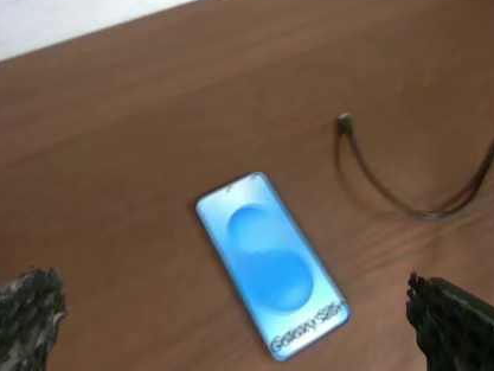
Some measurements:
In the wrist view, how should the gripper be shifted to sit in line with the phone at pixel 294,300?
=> Right: 0.044 m, down: 0.180 m.
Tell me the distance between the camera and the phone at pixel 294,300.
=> Approximately 0.327 m.
